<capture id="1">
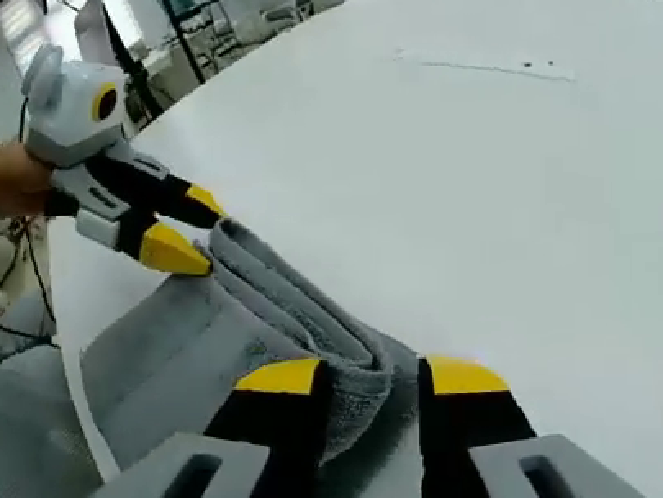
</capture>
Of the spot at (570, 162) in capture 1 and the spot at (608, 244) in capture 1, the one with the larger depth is the spot at (570, 162) in capture 1.
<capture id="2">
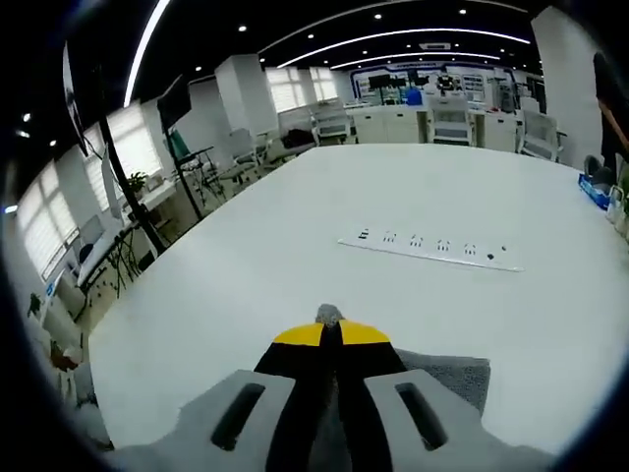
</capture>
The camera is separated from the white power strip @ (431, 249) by 10.6 inches.
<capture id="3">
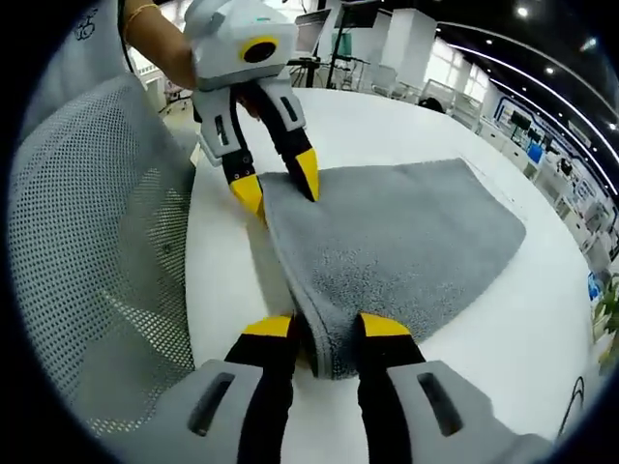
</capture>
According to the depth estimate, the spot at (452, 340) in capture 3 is 4.7 inches from the camera.
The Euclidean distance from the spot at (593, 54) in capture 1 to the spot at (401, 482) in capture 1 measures 19.6 inches.
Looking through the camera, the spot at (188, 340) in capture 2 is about 8.5 inches away.
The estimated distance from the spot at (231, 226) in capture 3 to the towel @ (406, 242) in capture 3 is 6.1 inches.
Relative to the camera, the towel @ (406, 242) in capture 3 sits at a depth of 6.6 inches.
